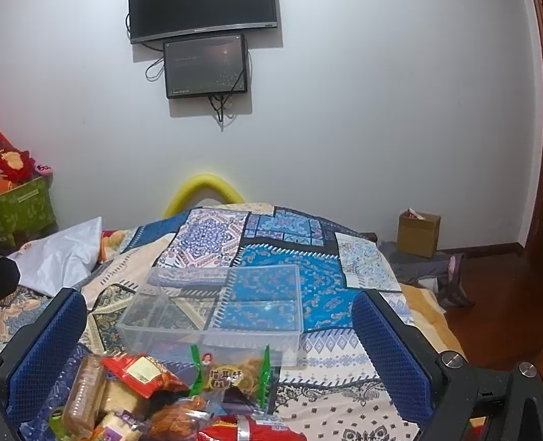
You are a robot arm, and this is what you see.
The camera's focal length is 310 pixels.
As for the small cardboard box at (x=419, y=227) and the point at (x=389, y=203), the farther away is the point at (x=389, y=203).
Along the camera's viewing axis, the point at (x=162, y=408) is 0.285 meters out.
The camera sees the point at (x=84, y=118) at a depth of 1.424 meters.
